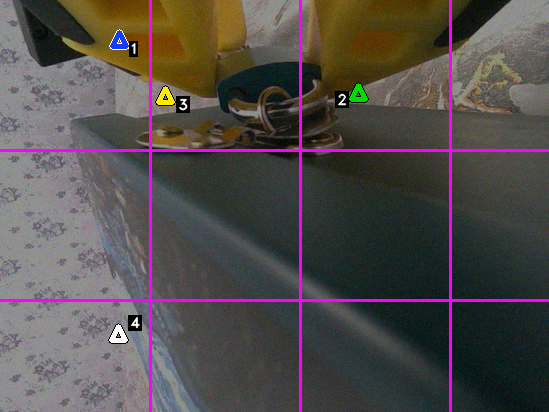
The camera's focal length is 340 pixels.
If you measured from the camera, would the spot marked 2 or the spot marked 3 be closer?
the spot marked 2

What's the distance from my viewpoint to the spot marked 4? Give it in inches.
approx. 24.1 in

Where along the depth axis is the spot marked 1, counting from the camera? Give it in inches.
approx. 2.4 in

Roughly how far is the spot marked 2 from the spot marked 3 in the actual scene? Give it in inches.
approx. 10.7 in

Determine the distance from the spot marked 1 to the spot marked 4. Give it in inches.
approx. 26.0 in

